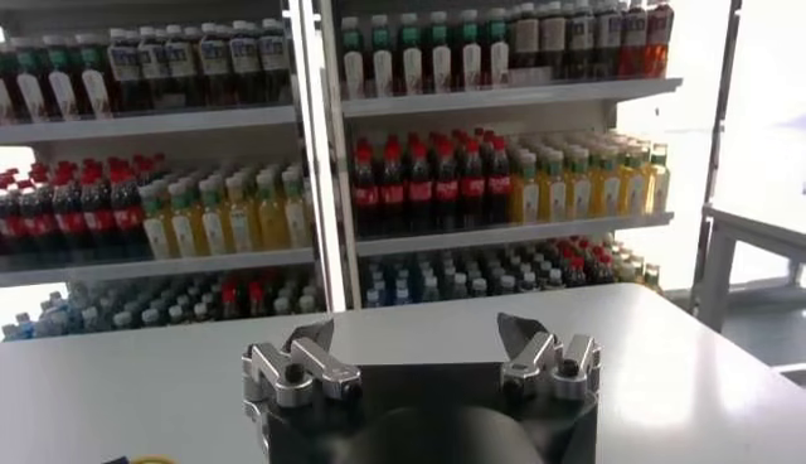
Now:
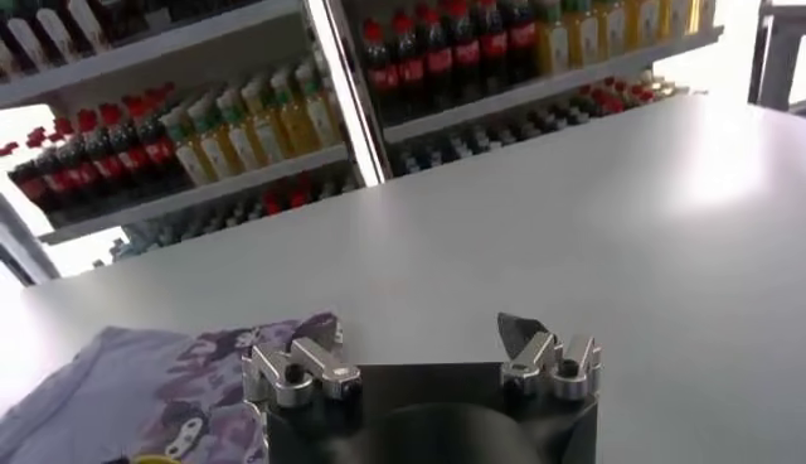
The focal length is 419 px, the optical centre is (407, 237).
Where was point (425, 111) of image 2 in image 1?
[398, 232]
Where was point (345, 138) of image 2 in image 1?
[315, 243]
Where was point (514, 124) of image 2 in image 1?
[482, 258]
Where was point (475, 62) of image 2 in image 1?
[452, 199]
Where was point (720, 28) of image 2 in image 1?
[671, 214]
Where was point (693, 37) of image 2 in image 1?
[648, 216]
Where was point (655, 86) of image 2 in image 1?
[614, 249]
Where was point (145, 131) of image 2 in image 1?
[119, 197]
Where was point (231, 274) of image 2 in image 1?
[145, 388]
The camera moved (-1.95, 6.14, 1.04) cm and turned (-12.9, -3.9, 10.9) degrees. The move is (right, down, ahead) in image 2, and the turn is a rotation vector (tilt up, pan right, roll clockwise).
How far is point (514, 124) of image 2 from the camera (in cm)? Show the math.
In image 1: (482, 258)
Lens distortion: small
With the camera's turn undone = (482, 258) rotated by (12.9, 3.9, -10.9) degrees = (507, 145)
Parallax in y = 145 - 124 = 21 px
Pixels from centre = 145 - 237 = -92 px
Depth = (focal length * move down - pixels from centre * move ahead) / parallax = (419 * 6.14 - (-92) * 1.04) / 21 = (2572.66 - (-95.68)) / 21 = 2668.34 / 21 = 127.1 cm
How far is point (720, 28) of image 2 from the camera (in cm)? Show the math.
In image 1: (671, 214)
Lens distortion: small
With the camera's turn undone = (671, 214) rotated by (12.9, 3.9, -10.9) degrees = (709, 55)
Parallax in y = 55 - 28 = 27 px
Pixels from centre = 55 - 237 = -182 px
Depth = (focal length * move down - pixels from centre * move ahead) / parallax = (419 * 6.14 - (-182) * 1.04) / 27 = (2572.66 - (-189.28)) / 27 = 2761.94 / 27 = 102.3 cm
